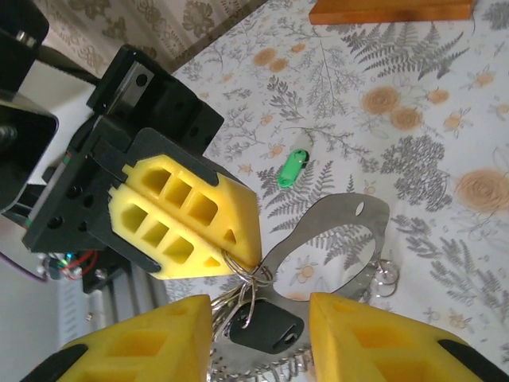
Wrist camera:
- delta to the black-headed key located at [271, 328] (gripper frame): right 0.6 cm, down 5.1 cm, forward 3.7 cm
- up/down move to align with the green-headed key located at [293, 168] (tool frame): down 5.3 cm
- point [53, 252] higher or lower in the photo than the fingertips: higher
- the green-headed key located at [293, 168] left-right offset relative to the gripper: right 4.1 cm
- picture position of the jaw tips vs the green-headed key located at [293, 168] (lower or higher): lower
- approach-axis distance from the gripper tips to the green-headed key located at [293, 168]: 25.6 cm
